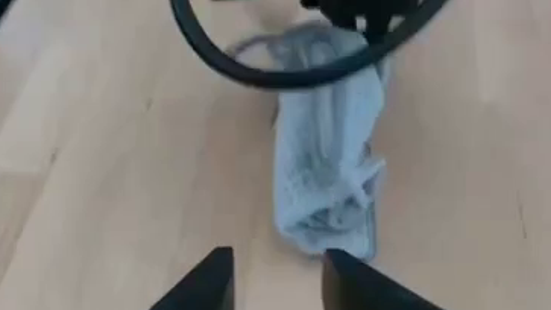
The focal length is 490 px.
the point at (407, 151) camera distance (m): 0.34
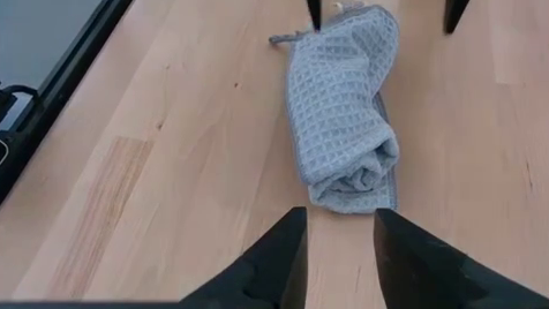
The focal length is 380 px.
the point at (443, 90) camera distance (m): 0.33
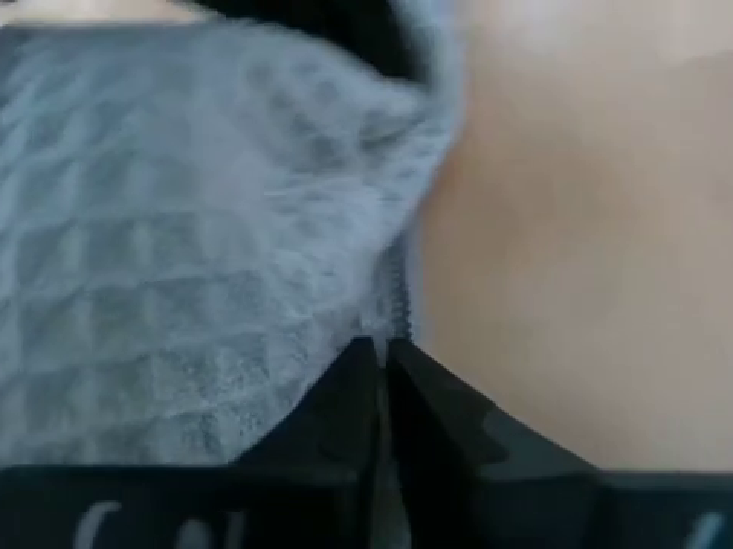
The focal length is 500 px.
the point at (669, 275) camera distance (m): 0.09
